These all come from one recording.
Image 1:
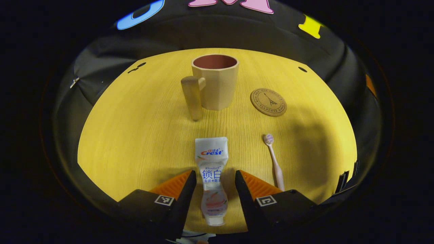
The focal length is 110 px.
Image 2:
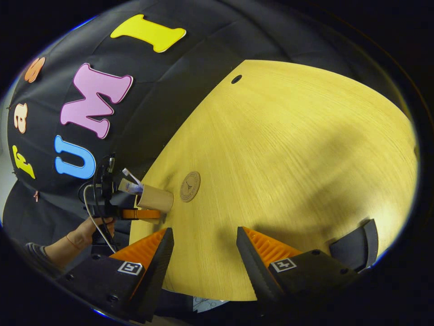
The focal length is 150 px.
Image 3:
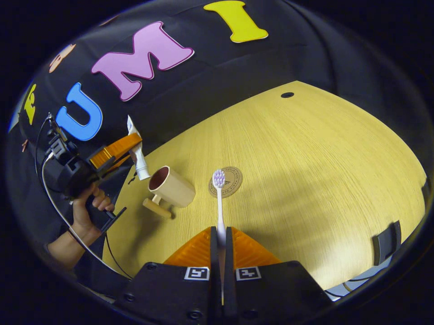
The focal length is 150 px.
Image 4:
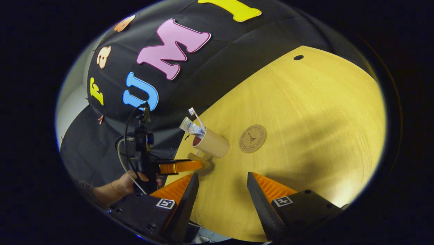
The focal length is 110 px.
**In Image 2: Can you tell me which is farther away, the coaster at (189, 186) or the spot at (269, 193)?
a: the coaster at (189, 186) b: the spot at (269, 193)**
a: the coaster at (189, 186)

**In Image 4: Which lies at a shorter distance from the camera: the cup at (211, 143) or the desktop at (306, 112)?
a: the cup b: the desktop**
b: the desktop

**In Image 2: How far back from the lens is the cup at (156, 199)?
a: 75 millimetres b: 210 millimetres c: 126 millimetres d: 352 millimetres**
d: 352 millimetres

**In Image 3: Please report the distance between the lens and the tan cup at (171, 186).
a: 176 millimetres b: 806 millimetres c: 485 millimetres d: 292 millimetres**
d: 292 millimetres

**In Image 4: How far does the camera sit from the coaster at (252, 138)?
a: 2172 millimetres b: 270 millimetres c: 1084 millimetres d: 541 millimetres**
b: 270 millimetres

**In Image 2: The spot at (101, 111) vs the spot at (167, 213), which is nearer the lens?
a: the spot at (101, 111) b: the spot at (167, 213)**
b: the spot at (167, 213)

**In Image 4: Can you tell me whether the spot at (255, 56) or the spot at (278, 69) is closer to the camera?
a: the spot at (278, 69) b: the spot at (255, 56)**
a: the spot at (278, 69)

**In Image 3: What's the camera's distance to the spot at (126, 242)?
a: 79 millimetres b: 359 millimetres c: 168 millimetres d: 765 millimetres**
b: 359 millimetres

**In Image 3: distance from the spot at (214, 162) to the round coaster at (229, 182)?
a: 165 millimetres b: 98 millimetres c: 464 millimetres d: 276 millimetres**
b: 98 millimetres

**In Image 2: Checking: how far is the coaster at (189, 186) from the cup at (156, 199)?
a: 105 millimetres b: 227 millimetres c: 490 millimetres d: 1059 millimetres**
a: 105 millimetres

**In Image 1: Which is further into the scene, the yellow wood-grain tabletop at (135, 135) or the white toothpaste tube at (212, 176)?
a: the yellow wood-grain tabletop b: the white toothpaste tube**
a: the yellow wood-grain tabletop

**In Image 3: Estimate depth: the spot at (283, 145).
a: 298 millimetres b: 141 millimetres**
a: 298 millimetres

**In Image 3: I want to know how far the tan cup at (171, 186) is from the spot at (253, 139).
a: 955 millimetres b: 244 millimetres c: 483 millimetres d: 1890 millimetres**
b: 244 millimetres

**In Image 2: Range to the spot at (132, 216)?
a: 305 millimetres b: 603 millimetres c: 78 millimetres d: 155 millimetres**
a: 305 millimetres

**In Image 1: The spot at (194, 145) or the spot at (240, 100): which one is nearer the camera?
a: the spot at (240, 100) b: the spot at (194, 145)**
b: the spot at (194, 145)

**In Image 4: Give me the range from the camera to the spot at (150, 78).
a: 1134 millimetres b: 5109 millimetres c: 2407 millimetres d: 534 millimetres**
d: 534 millimetres

